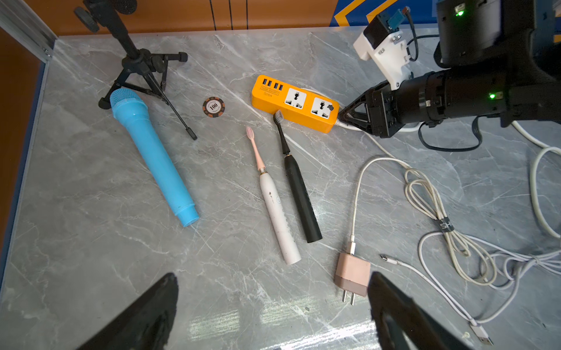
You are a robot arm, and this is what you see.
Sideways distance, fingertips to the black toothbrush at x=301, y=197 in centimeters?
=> 4.2 cm to the right
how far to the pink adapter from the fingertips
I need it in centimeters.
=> 23.4 cm
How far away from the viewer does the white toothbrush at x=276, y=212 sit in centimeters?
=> 30.0 cm
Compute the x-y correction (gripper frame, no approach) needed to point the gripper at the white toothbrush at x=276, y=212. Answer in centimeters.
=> 0.3 cm to the right, 10.0 cm down
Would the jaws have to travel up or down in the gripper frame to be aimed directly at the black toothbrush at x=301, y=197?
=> Down
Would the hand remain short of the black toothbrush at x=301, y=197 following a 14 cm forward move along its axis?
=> Yes
